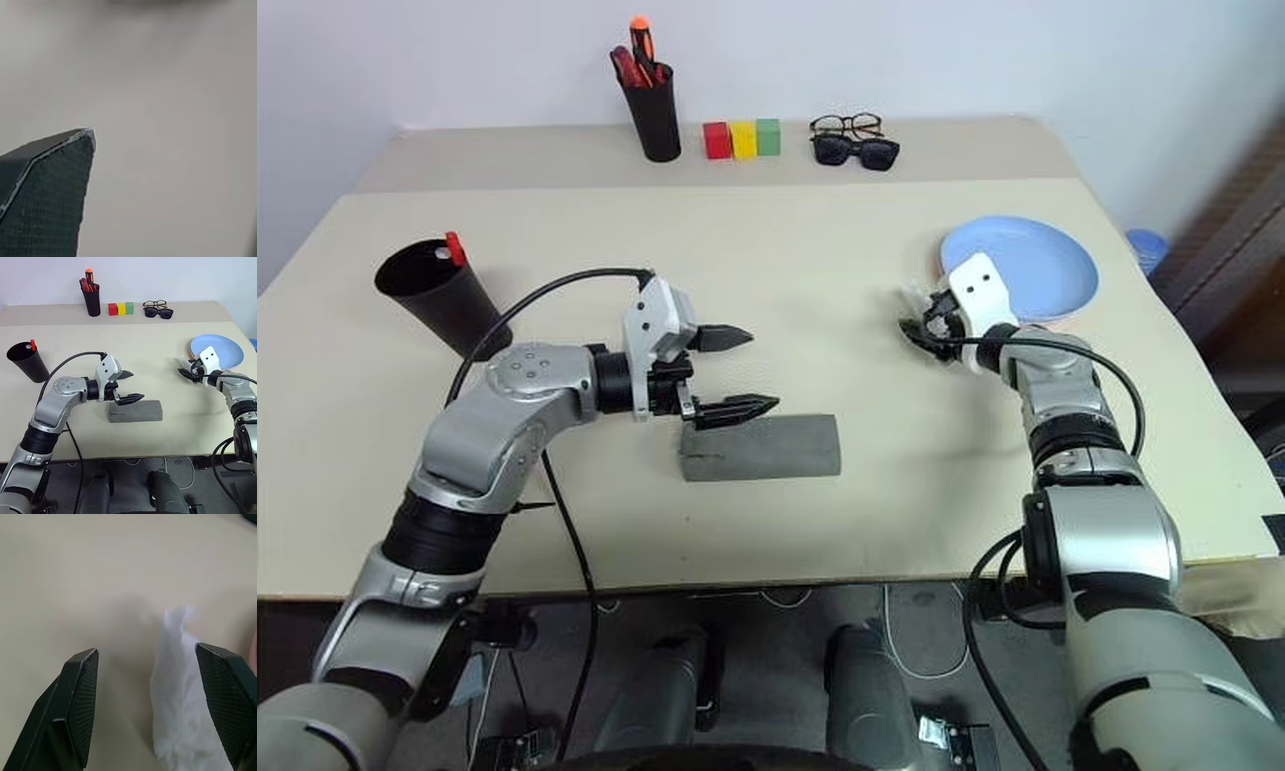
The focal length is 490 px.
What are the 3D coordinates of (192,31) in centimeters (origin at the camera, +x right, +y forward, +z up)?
(3.7, 28.4, 5.7)

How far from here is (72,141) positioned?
95 mm

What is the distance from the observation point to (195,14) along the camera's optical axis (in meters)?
0.294

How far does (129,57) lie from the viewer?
27.6cm

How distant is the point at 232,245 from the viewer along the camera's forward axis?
0.191 metres

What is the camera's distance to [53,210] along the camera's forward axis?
8.4 cm

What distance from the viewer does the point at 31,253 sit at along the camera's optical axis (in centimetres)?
7.6

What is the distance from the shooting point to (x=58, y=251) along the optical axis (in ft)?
0.281

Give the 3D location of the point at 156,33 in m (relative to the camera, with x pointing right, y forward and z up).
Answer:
(0.017, 0.286, 0.056)

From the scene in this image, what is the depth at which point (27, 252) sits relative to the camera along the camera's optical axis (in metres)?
0.075

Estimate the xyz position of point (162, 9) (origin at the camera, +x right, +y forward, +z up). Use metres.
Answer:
(0.021, 0.301, 0.074)

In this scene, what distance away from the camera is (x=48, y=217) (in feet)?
0.270
